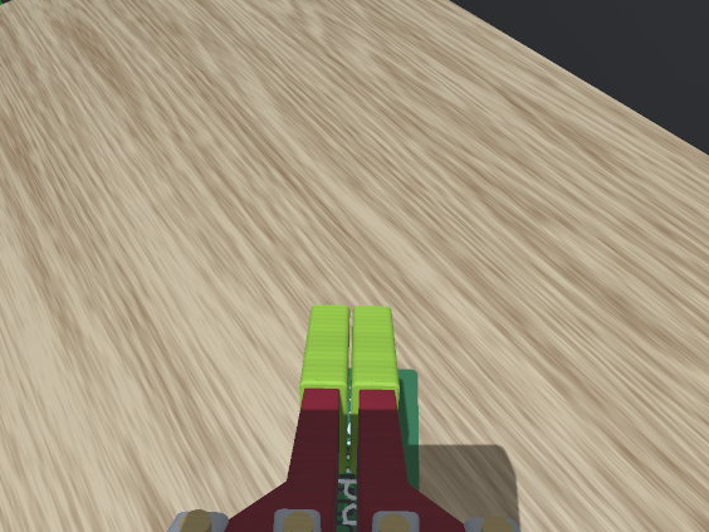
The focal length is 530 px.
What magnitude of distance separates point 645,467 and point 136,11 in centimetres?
47.9

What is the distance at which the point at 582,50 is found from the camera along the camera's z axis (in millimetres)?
634

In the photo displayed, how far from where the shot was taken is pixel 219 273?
0.962ft

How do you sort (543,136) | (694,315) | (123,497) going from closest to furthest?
(123,497), (694,315), (543,136)

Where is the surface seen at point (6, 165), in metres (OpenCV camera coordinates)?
(-0.232, -0.067, 0.354)

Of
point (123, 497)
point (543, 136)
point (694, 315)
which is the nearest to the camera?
point (123, 497)

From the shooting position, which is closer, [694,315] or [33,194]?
[694,315]

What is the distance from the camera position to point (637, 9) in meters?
0.550

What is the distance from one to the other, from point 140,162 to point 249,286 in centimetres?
12.8

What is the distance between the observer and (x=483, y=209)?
11.91 inches

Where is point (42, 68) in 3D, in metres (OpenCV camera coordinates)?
(-0.242, -0.153, 0.411)

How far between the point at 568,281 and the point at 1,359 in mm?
295

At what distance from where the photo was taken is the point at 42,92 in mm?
394

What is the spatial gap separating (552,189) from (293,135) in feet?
0.541

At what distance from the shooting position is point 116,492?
0.772ft

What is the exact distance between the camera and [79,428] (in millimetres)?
252

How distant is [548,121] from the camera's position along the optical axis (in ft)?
1.102

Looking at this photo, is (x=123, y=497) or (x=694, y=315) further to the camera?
(x=694, y=315)

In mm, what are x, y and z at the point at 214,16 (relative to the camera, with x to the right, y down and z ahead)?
(-114, -203, 430)

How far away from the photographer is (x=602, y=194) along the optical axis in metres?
0.301

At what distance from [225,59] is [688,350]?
35.2 cm

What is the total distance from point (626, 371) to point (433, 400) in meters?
0.090
